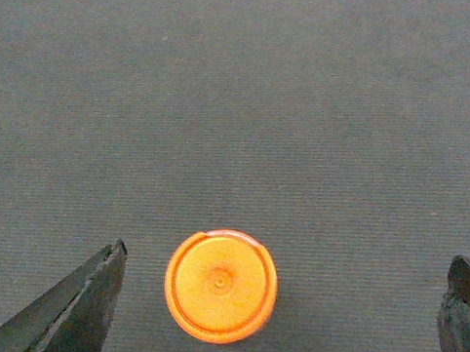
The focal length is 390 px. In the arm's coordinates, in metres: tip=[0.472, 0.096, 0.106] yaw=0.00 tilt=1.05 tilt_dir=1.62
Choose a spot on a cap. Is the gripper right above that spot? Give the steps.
Cap: at (221, 287)
Where the gripper would land: (273, 308)
Error right in the image ≈ -0.022 m
Error up in the image ≈ 0.008 m
Image right, in the arm's axes = (cos(yaw), sin(yaw)) = (cos(0.00), sin(0.00)) = (1.000, 0.000)
Image up, in the arm's axes = (-sin(yaw), cos(yaw)) = (0.000, 1.000)
Move = error right × image right + error up × image up = -0.022 × (1.000, 0.000) + 0.008 × (0.000, 1.000) = (-0.022, 0.008) m
Target = tip + move = (0.472, 0.096) + (-0.022, 0.008) = (0.450, 0.104) m
Distance to move = √((-0.022)² + 0.008²) = 0.023 m
Lined up (within 0.02 m)? 0.023 ≥ 0.02, so no
